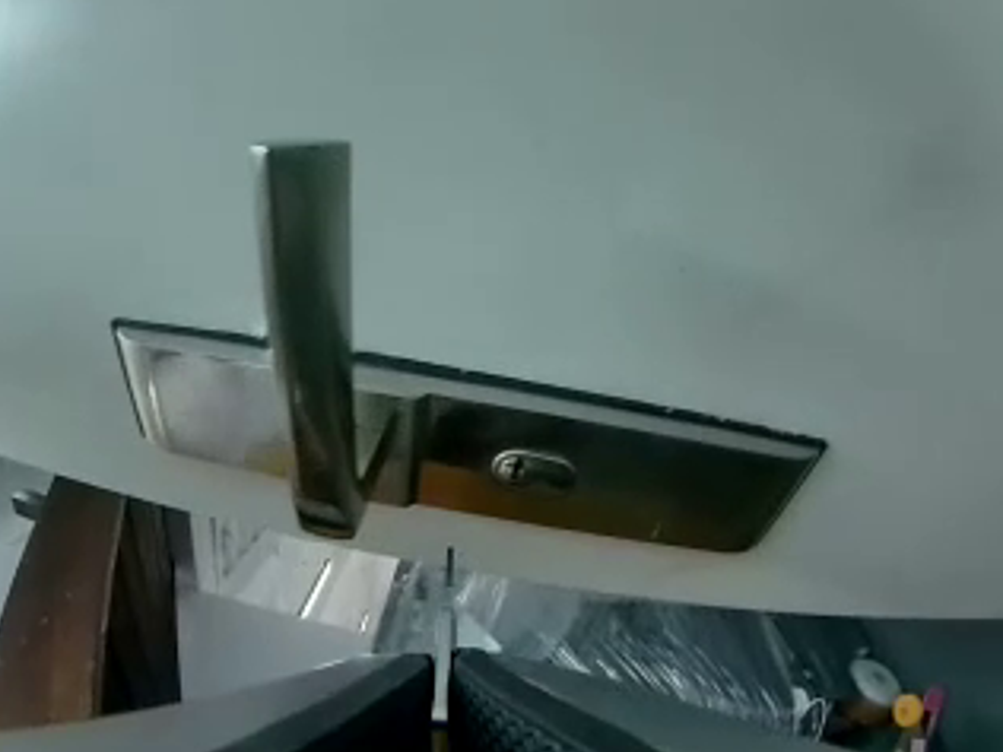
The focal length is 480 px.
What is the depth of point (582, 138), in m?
0.13
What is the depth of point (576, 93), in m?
0.12
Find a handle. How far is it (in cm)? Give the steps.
Position in the image: (306, 334)
Endpoints: (271, 343), (350, 339)
Apparent span = √((350 - 271)² + (343 - 339)²) = 79 px
Physical span ≈ 2.1 cm
Distance from the camera = focal length × physical span / apparent span = 480 × 2.1 / 79 = 12.8 cm
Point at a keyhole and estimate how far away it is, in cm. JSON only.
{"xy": [534, 471], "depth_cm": 19.7}
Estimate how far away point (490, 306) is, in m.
0.17
